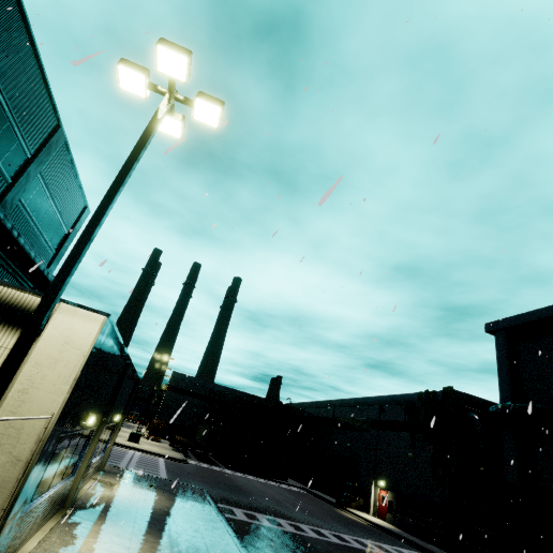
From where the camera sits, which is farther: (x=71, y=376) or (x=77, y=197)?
(x=77, y=197)

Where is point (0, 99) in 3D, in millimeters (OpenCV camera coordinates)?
(-10849, -7012, 12770)

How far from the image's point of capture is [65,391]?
6.65 metres

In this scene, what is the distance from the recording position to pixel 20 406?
20.9 ft

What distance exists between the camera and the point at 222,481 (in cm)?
3157

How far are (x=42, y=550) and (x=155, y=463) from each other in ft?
80.8

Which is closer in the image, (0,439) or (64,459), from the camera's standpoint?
(0,439)

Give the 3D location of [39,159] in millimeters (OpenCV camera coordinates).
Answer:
(-11769, -5880, 16361)

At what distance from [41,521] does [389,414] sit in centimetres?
3348

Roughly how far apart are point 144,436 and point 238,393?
1784cm

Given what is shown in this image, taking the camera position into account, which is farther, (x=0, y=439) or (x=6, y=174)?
(x=6, y=174)

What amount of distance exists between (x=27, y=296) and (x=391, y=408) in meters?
36.7

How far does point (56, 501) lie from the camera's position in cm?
1076

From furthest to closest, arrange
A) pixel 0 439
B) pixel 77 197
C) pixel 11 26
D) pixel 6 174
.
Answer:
pixel 77 197 > pixel 6 174 > pixel 11 26 > pixel 0 439

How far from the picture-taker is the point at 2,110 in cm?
1328

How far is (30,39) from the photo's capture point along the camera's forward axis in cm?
1285

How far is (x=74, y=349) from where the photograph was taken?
6.92m

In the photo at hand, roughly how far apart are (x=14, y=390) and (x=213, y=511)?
1479cm

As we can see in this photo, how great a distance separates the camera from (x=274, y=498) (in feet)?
99.0

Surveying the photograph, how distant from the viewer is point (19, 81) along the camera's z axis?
13374mm

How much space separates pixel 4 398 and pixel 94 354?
1.62 meters

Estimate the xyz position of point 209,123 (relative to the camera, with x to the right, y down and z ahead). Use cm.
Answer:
(-164, -376, 807)

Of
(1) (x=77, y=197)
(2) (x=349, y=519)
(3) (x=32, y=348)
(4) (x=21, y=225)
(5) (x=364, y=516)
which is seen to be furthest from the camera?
(5) (x=364, y=516)
